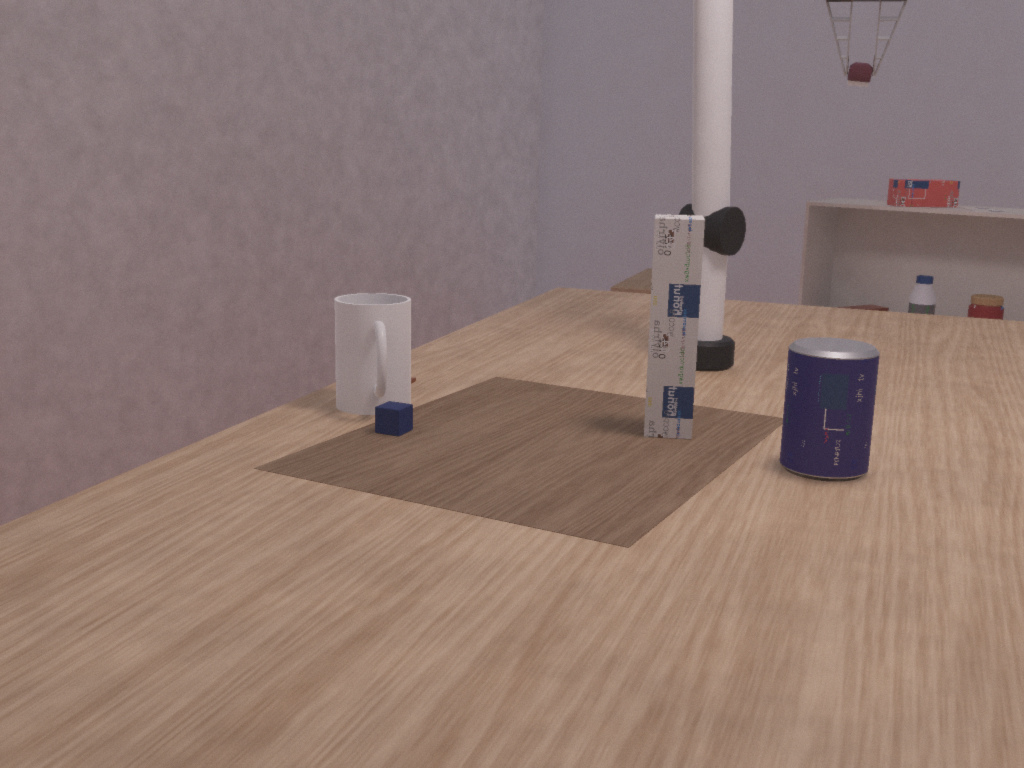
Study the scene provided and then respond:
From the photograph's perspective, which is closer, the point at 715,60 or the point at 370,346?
the point at 370,346

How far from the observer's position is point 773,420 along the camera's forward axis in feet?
3.709

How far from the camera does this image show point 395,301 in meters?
1.160

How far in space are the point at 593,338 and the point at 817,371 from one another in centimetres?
63.2

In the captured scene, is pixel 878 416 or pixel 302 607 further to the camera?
pixel 878 416

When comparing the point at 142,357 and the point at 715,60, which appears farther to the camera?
the point at 142,357

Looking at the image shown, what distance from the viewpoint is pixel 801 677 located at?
607 mm

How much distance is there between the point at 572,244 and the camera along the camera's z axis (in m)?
5.027

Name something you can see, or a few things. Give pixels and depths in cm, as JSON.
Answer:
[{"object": "can", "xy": [829, 408], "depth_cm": 92.5}, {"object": "box", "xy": [673, 325], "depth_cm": 103.3}]

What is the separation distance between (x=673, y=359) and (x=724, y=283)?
338mm

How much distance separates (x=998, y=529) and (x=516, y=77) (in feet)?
13.908

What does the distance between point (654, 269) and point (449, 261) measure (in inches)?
143.78

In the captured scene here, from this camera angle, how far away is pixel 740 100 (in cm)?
445.7

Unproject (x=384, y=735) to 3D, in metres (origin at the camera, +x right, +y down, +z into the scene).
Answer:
(-0.061, 0.169, 0.541)

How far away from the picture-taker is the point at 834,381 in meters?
0.919

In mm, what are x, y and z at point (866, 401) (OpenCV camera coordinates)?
(292, 14, 930)

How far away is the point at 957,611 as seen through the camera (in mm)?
694

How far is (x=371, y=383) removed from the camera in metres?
1.111
